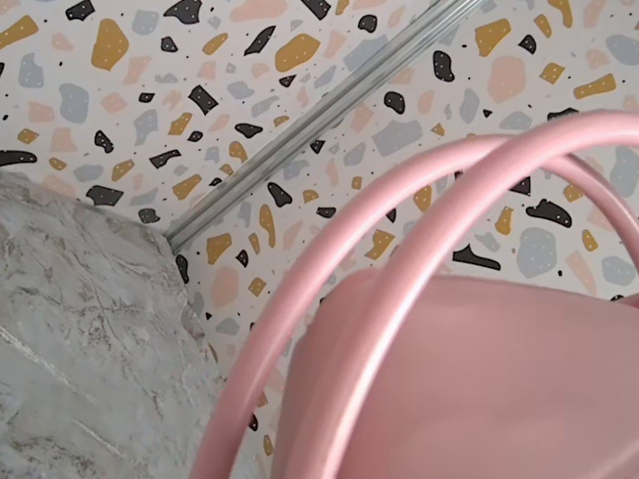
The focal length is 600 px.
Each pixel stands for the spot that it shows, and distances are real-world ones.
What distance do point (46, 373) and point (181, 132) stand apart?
1.199ft

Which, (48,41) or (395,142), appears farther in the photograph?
(395,142)

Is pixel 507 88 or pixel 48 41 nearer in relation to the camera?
pixel 48 41

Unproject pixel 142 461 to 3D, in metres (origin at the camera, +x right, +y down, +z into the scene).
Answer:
(-0.181, 0.211, 0.607)

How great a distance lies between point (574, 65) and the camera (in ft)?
2.69

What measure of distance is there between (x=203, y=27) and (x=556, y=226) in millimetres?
498

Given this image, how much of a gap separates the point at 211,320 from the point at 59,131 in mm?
364

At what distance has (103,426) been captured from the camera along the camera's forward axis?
0.59 metres

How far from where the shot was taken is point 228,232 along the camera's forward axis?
37.92 inches

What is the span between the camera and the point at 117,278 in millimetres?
750

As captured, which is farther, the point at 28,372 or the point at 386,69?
the point at 386,69

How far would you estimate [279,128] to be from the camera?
36.19 inches

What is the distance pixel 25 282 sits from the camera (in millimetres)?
604

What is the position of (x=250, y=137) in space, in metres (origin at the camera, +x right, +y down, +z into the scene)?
(-0.107, -0.141, 0.900)

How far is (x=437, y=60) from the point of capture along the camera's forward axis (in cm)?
88.4

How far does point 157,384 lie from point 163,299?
0.14 m

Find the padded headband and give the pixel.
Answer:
[469,436]

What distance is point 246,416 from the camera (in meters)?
0.09
